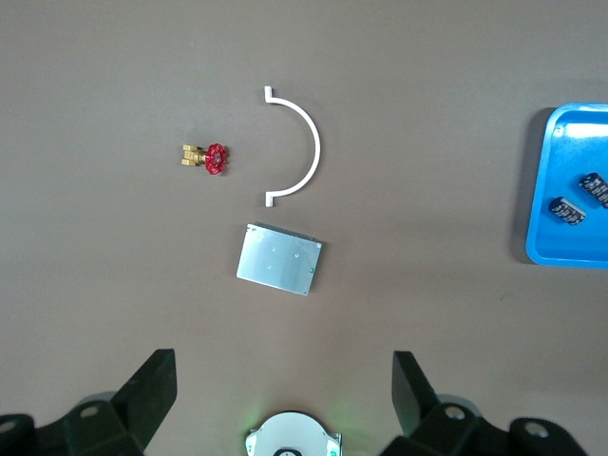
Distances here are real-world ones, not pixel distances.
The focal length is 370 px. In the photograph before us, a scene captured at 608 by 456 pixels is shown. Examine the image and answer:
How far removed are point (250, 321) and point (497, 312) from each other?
0.460 m

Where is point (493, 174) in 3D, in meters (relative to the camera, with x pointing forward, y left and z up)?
(0.625, -0.318, 0.098)

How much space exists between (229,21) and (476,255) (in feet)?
1.904

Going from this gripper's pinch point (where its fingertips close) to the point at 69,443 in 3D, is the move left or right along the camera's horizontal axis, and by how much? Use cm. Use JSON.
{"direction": "left", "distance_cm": 5.0}

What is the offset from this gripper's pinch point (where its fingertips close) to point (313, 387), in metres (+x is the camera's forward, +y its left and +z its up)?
(0.559, -0.024, -0.243)

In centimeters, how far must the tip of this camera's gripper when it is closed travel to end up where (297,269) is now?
47.3

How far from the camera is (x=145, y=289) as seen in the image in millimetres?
702

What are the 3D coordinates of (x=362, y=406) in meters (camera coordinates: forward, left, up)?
(0.725, -0.110, -0.345)

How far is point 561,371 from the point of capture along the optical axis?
0.688 meters

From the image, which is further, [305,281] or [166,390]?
[305,281]

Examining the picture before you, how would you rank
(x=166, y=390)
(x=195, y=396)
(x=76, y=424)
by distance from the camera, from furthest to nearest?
(x=195, y=396)
(x=166, y=390)
(x=76, y=424)

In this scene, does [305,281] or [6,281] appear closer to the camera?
[305,281]

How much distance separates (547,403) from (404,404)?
0.761m

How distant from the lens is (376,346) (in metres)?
0.699

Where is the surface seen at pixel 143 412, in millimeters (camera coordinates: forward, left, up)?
(122, 54, -60)

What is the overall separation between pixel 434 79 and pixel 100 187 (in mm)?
614

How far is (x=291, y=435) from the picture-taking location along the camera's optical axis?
0.694 meters

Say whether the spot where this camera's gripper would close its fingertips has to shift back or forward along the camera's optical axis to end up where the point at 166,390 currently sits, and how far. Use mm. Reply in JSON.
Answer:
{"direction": "back", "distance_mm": 21}

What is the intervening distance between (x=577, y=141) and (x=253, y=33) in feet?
1.849

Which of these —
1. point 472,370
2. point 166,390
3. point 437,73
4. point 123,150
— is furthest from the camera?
point 472,370

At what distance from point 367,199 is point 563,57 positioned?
15.01 inches

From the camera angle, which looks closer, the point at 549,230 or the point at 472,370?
the point at 549,230

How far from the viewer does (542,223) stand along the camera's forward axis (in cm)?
63.4

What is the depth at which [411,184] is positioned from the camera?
636 mm

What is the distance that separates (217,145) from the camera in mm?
608

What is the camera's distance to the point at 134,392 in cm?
11.6

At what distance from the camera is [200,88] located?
0.623 metres
